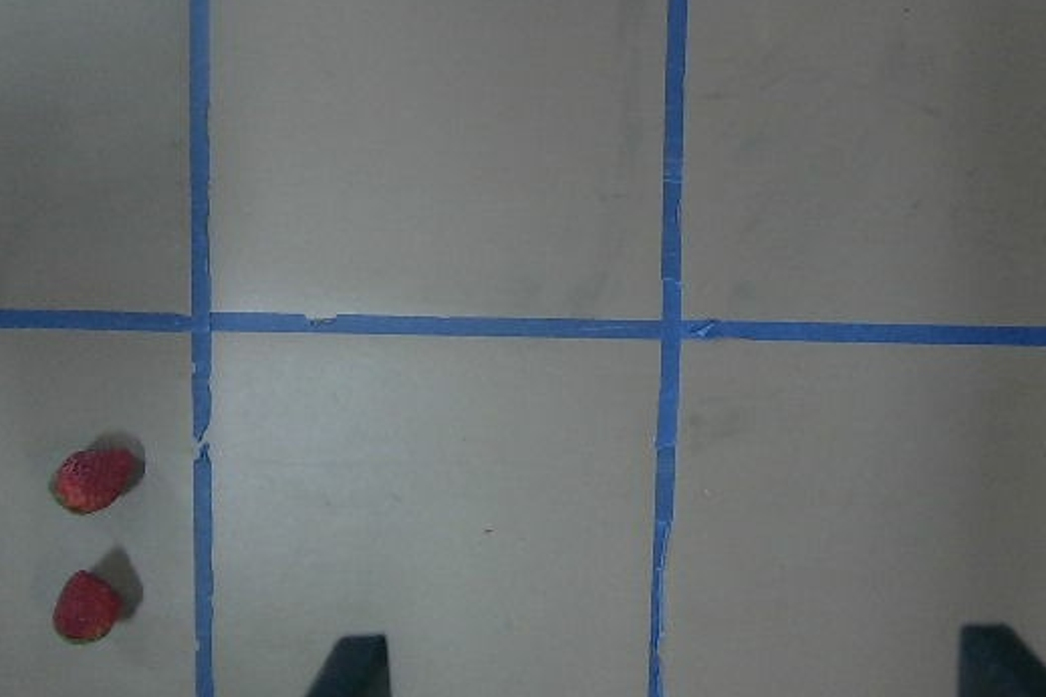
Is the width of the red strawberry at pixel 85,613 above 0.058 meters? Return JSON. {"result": false}
